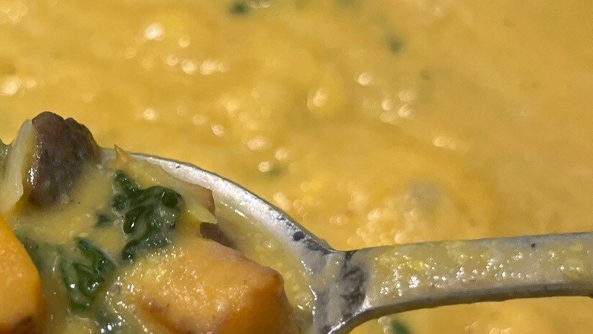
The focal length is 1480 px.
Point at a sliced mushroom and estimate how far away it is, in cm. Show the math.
Location: (56, 157)
Edges: (40, 209), (69, 120)
Size in the image = sqrt((69 - 40)**2 + (209 - 120)**2) = 94 px
Real size ~ 1.2 cm
Distance from the camera = focal length * real size / size in the image = 1480 * 1.2 / 94 = 18.9 cm
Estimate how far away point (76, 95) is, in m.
0.26
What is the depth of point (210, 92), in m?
0.26
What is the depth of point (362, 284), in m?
0.19
